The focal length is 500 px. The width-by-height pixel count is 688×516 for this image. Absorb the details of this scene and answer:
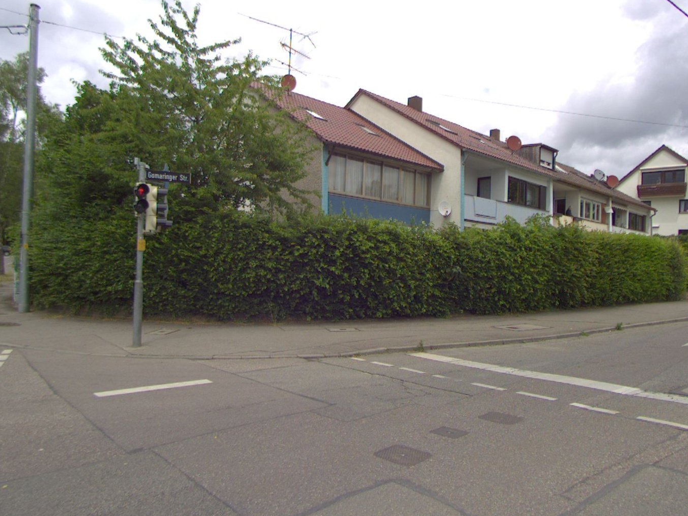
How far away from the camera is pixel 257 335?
10.6 m

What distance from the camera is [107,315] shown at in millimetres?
13469

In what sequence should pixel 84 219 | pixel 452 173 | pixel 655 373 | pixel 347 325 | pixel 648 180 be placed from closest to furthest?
pixel 655 373, pixel 347 325, pixel 84 219, pixel 452 173, pixel 648 180

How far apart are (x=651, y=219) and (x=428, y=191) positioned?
36782 mm

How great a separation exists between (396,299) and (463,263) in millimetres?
2352

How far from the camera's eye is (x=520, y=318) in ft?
48.1

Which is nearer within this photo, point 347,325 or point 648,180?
point 347,325

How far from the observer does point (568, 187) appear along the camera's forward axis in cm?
3217

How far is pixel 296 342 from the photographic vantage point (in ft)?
32.8

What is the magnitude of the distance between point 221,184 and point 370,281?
15.6 ft

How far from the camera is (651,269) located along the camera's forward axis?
21274 mm

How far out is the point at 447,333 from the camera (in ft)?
37.2

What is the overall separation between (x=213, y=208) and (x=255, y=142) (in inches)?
90.0

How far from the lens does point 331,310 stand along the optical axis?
13.8 metres

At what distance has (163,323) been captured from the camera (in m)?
12.3

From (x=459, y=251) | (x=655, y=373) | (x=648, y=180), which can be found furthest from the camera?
(x=648, y=180)

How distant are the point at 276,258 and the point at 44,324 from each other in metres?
5.85

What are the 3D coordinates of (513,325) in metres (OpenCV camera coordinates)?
(4.33, 1.65, 13.09)

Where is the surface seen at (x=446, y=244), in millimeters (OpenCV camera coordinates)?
(2941, -377, 14661)

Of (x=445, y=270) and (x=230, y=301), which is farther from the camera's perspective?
(x=445, y=270)

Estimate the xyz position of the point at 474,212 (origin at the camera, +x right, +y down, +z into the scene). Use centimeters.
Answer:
(603, -206, 2364)

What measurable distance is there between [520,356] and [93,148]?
11582 mm
